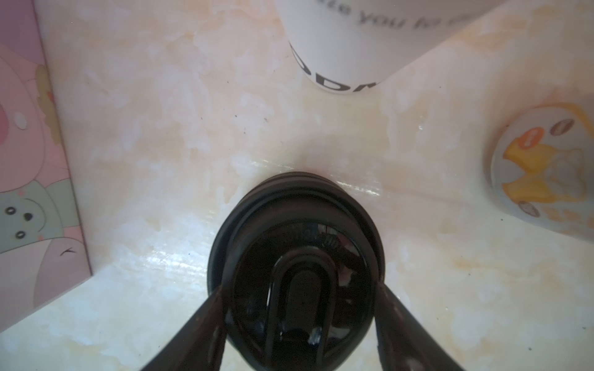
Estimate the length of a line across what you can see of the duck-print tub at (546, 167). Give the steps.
Actual size ≈ 5.8 cm
Edges: (540, 105), (540, 226)
Apparent size = 226 − 105 = 121 px
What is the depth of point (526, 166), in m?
0.099
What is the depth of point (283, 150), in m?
0.132
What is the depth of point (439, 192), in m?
0.131
